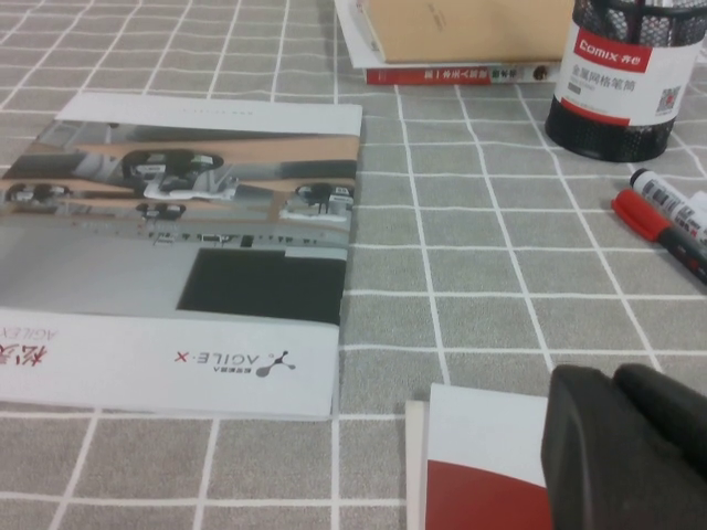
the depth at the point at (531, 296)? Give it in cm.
33.7
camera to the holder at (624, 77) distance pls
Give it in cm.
41.0
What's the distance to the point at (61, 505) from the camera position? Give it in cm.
24.4
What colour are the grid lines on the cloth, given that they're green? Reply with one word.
White
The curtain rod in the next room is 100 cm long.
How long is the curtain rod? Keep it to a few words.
100 cm
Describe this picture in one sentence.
A dark gripper reaches in at the lower right over a grey cloth with a white grid, on which lie a brochure, some books, a black mesh pen holder, markers and a red and white item.
